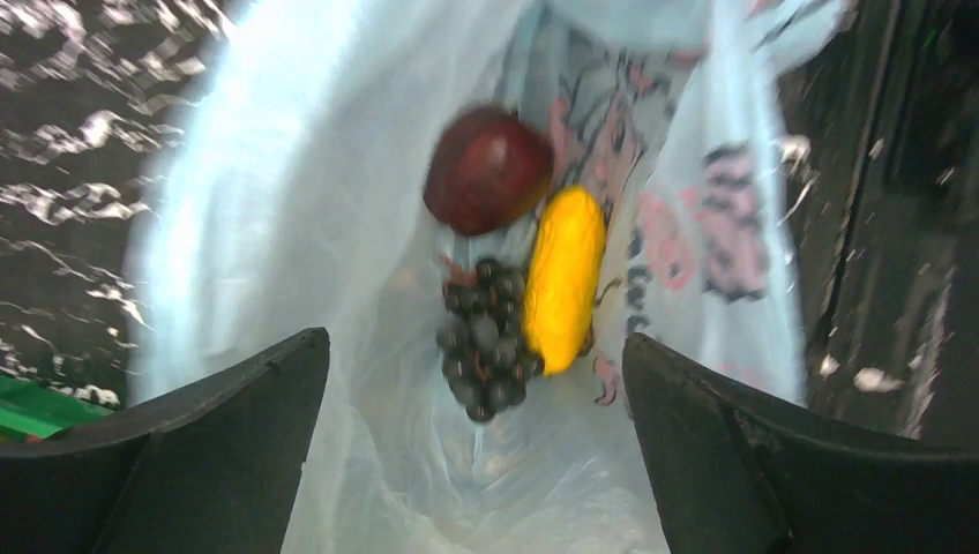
Operator: How far does the red apple lie from the point of view of this shot, in centimetres? Number only.
Robot: 28.7
Operator: Jaw opening for the red apple, in centimetres? Number only.
Robot: 6.7
